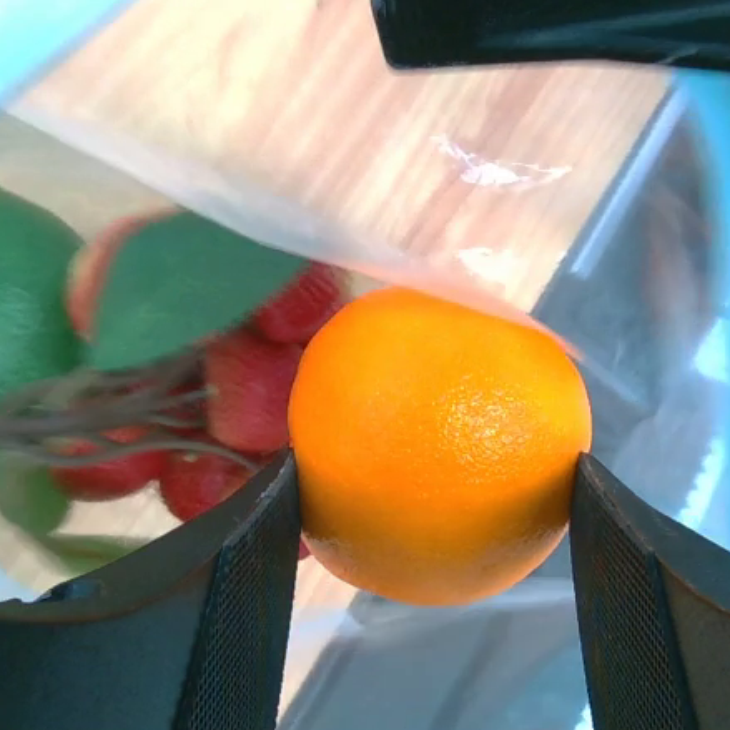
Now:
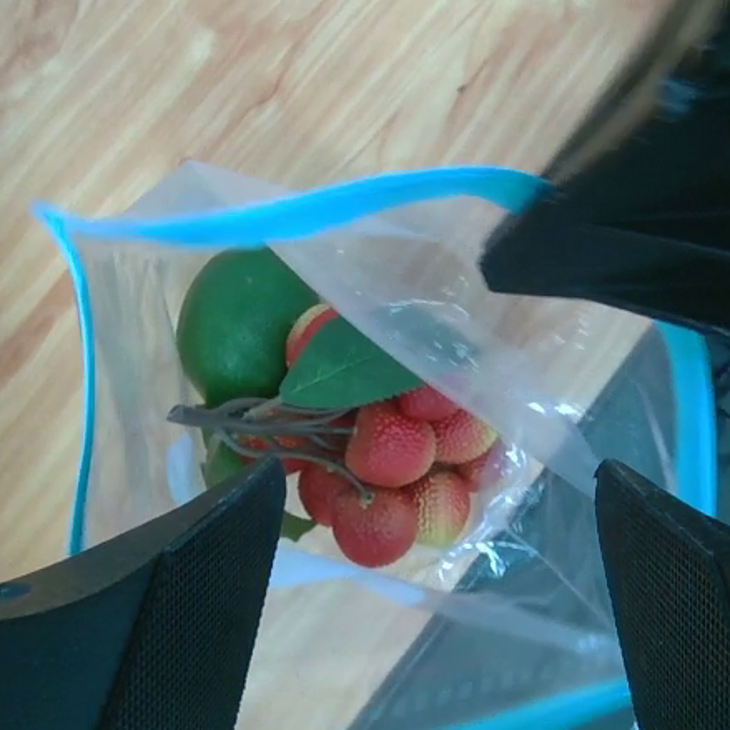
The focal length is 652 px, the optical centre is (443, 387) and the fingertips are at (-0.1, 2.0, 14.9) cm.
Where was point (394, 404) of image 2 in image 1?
[251, 331]
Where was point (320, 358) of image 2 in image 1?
[133, 293]
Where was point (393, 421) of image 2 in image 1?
[257, 355]
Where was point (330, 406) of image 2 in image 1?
[172, 352]
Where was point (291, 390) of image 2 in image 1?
[108, 350]
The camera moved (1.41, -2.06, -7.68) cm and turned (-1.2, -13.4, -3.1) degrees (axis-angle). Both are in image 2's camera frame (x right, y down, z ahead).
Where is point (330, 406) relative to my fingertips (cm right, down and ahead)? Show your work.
In image 1: (172, 352)
Lens distortion: small
Without the rotation = (172, 352) rotated by (1.2, 13.4, 3.1) degrees = (340, 331)
Disparity in y = 331 - 406 = -75 px
Pixels from centre = 331 - 387 = -56 px
Depth = (focal length * move down - pixels from centre * move ahead) / disparity = (652 * (-2.06) - (-56) * (-7.68)) / (-75) = (-1343.12 - 430.08) / (-75) = -1773.2 / (-75) = 23.6 cm
Right of the camera = (x - centre x) * depth / focal length = (330 - 443) * 23.6 / 652 = -4.1 cm
Down from the camera = (y - centre y) * depth / focal length = (406 - 387) * 23.6 / 652 = 0.7 cm
Offset = (right, down, depth) - fingertips = (-4.1, 0.7, 23.6) - (-0.1, 2.0, 14.9) = (-4.0, -1.3, 8.7) cm
If I closed now, would that point be between the fingertips? no
